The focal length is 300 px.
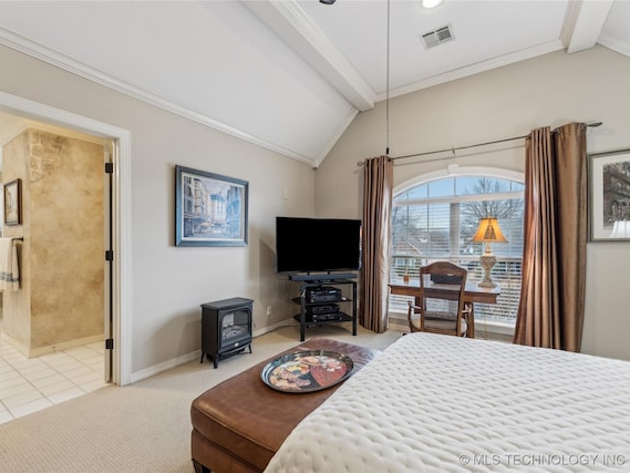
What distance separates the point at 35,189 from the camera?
10.5 feet

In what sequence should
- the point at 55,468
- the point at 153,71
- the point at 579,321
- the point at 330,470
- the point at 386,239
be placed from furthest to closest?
the point at 386,239
the point at 579,321
the point at 153,71
the point at 55,468
the point at 330,470

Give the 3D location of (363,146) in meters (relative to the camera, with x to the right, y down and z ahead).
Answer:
(0.74, -1.36, 4.52)

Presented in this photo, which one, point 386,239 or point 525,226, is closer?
point 525,226

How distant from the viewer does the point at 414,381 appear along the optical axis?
1.23m

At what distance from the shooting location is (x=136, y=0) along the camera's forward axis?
6.98ft

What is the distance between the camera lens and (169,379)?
266cm

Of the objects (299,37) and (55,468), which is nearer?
(55,468)

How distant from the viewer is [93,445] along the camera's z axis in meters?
1.77

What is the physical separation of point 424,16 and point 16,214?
4.89 meters

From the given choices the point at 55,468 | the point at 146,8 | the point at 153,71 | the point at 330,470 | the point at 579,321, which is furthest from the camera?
the point at 579,321

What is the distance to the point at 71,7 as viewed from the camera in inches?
77.7

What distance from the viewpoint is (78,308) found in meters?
3.53

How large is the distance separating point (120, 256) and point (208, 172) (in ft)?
4.16

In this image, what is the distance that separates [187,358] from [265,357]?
2.64 feet

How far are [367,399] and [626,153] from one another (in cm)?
366

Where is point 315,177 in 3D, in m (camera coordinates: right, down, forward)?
(0.00, -0.99, 5.01)

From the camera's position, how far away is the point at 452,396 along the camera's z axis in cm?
112

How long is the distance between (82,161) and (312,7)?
322 centimetres

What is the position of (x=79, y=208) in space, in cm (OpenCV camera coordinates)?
(-292, -34, 357)

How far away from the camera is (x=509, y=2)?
273cm

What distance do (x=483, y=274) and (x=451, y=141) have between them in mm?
1756

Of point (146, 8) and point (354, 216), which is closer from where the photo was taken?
point (146, 8)
